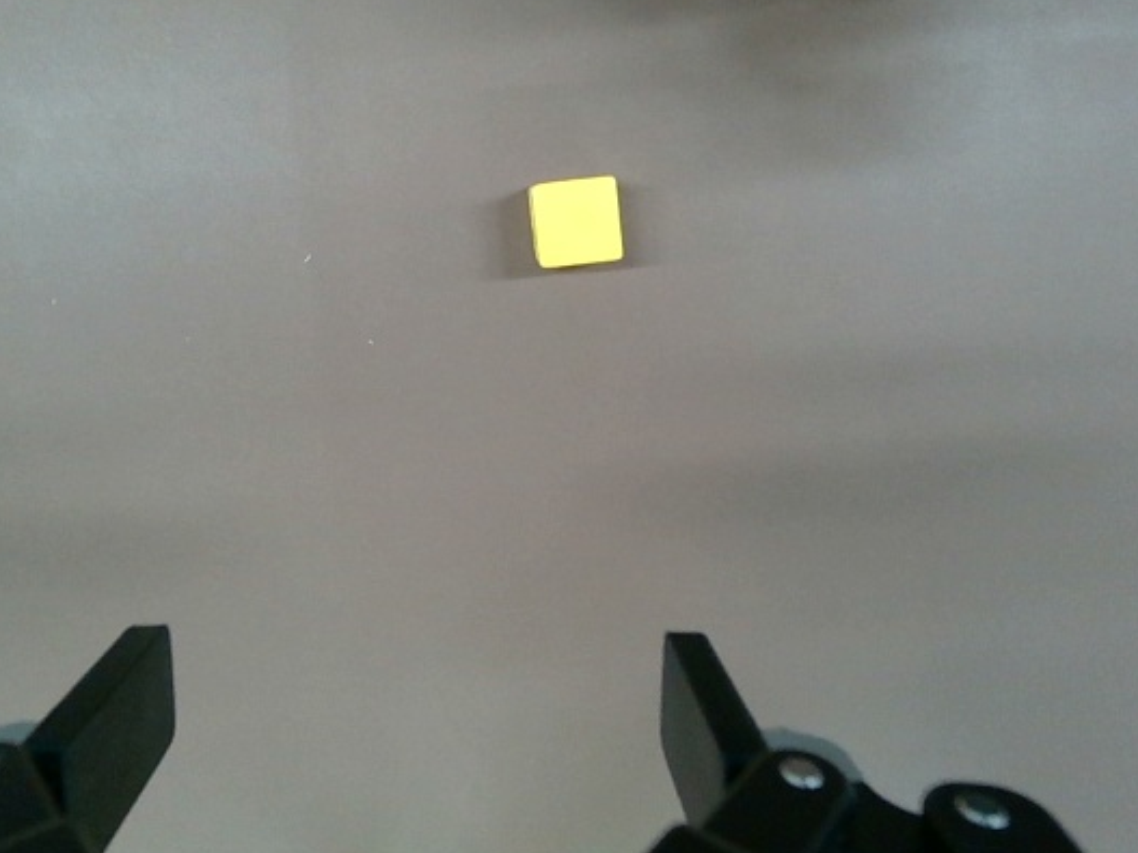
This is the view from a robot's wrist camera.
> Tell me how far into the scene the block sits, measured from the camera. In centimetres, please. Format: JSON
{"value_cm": 49.0}
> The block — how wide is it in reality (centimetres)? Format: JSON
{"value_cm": 5.4}
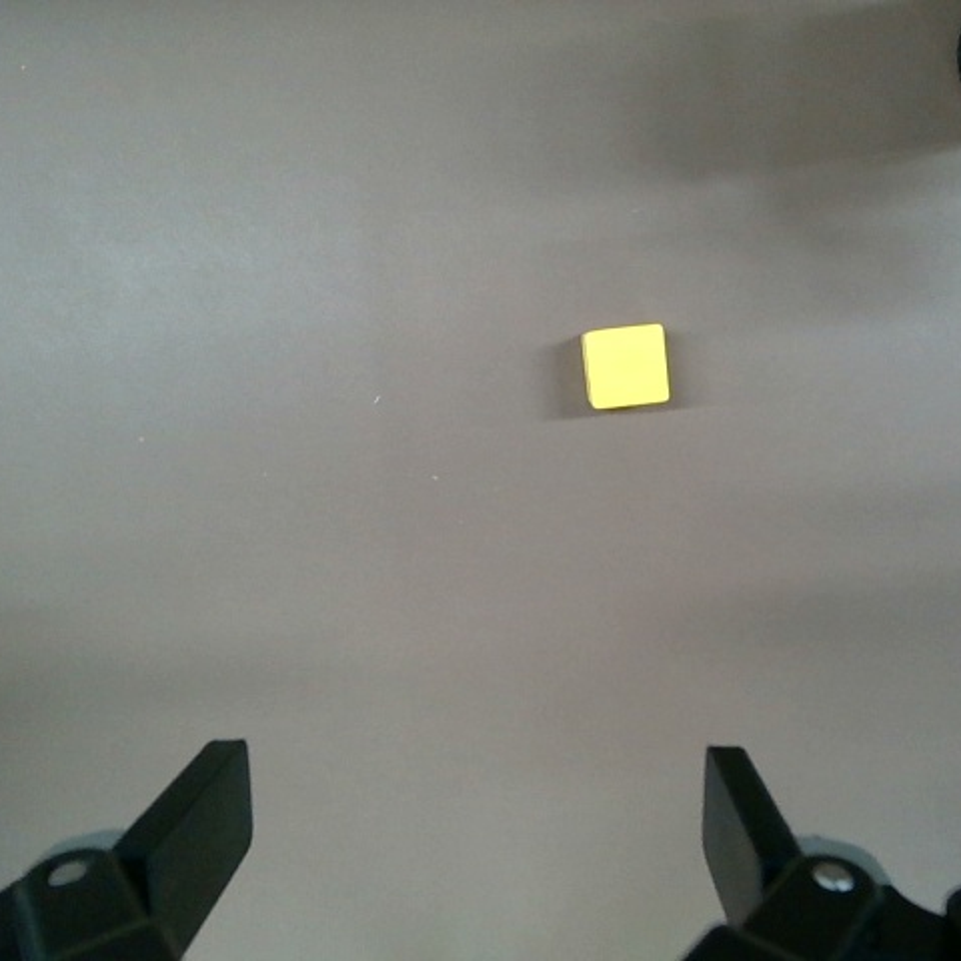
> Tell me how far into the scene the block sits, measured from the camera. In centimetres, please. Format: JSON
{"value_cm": 49.0}
